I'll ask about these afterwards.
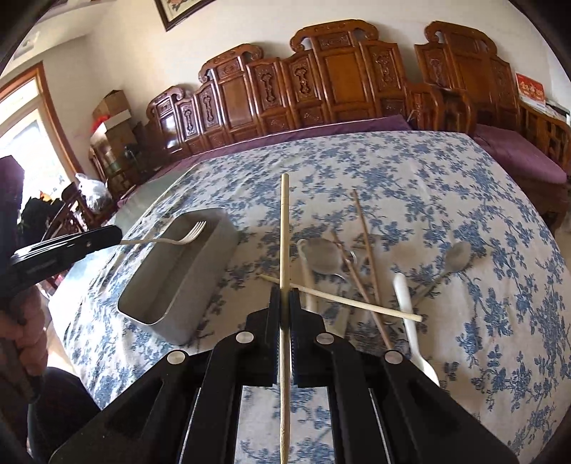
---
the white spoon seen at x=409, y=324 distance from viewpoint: 6.7 in.
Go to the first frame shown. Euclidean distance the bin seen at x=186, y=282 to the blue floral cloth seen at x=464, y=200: 16.5 in.
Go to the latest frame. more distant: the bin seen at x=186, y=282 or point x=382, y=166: Point x=382, y=166.
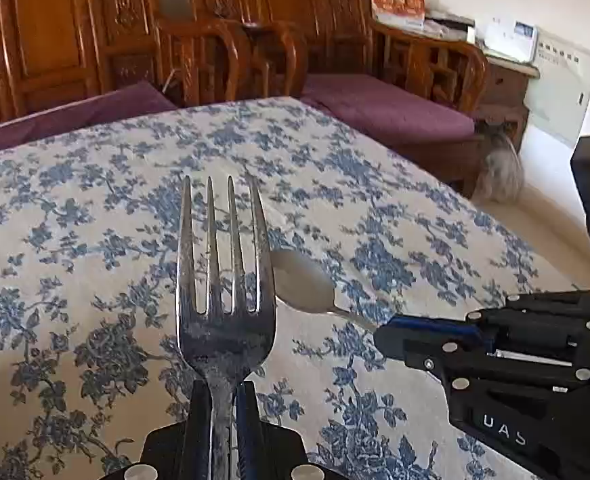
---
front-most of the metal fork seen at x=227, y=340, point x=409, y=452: The metal fork seen at x=227, y=340.
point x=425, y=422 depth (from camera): 9.2 in.
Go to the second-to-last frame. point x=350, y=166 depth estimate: 16.8 in.
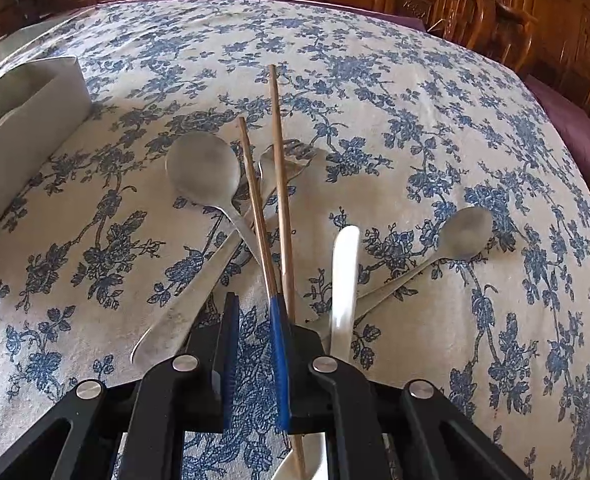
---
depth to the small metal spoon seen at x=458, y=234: 6.8 in.
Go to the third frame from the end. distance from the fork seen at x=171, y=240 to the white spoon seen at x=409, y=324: 13.9 in.
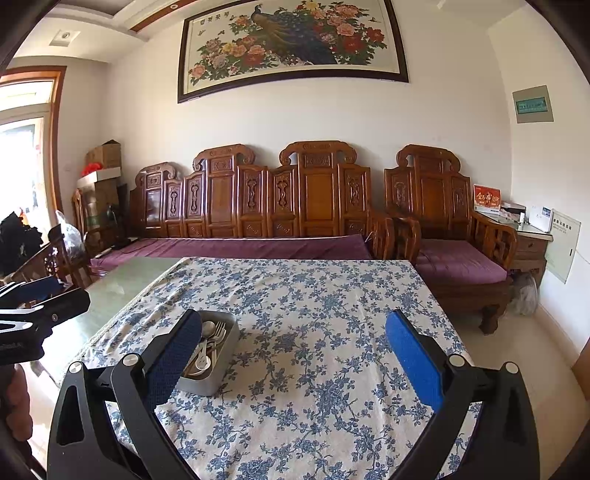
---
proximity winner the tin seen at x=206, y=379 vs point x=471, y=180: The tin seen at x=206, y=379.
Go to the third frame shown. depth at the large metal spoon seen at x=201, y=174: 6.8 in.
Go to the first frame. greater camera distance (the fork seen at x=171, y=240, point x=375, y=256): The fork seen at x=171, y=240.
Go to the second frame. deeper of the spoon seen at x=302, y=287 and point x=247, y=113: Point x=247, y=113.
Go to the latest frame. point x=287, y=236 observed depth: 60.9 in.
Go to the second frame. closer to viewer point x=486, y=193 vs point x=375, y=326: Point x=375, y=326.
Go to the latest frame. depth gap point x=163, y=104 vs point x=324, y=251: 8.7 in.
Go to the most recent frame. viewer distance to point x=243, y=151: 59.1 in.
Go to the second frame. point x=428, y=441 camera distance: 8.7 in.
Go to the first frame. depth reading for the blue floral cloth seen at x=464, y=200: 10.3 in.
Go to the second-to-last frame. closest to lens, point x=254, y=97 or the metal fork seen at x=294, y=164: The metal fork seen at x=294, y=164.
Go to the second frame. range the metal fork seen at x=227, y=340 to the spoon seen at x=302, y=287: 4.4 in.
